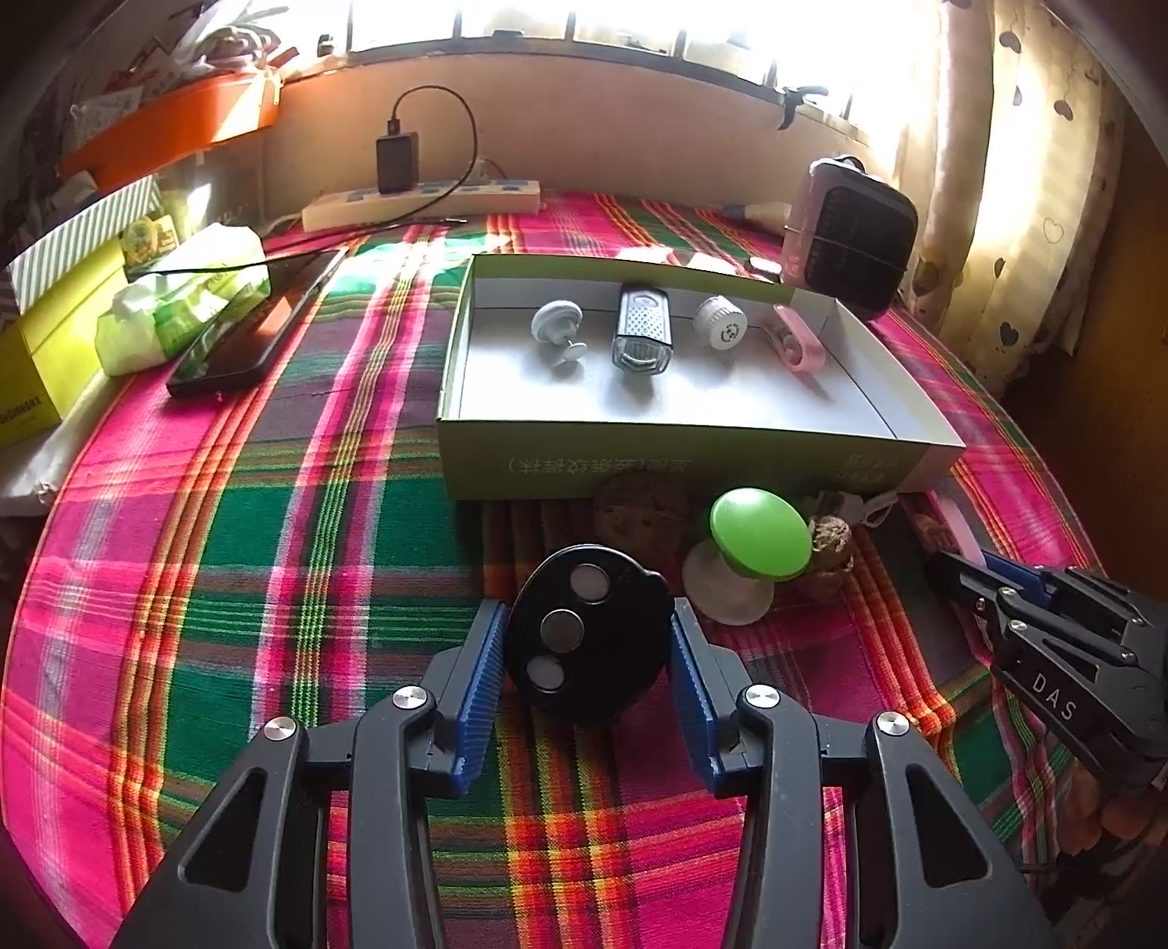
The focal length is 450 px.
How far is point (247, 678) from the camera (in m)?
0.101
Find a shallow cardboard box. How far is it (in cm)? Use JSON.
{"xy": [657, 453], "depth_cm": 14.2}
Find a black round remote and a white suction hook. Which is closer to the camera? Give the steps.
Black round remote: pixel (590, 634), depth ≈ 10.9 cm
White suction hook: pixel (556, 328), depth ≈ 20.4 cm
Compare the depths: 10.9 < 20.4
Answer: black round remote
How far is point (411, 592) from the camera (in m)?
0.130
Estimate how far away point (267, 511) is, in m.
0.139
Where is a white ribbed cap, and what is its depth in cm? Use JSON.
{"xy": [720, 321], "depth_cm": 22.1}
